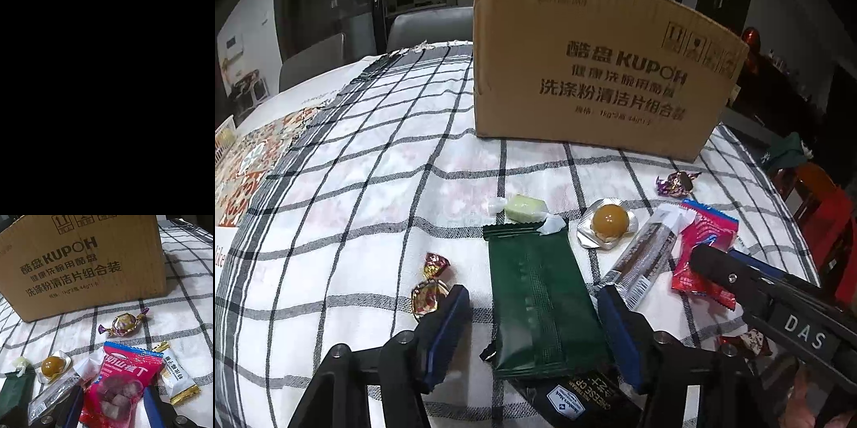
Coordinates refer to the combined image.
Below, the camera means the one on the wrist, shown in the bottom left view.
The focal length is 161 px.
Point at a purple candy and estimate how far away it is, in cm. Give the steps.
Pixel: (124, 323)
Edges: (120, 314), (129, 332)
Size in the image = √((129 − 120)² + (332 − 314)²) = 20 px
True size ≈ 2.1 cm
Distance from the camera = focal length × true size ÷ size in the image = 161 × 2.1 ÷ 20 = 16.9 cm
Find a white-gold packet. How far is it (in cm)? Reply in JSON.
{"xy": [177, 375], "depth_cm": 12.0}
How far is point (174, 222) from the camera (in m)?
0.415
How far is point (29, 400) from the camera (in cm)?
15.4
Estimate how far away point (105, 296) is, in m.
0.197
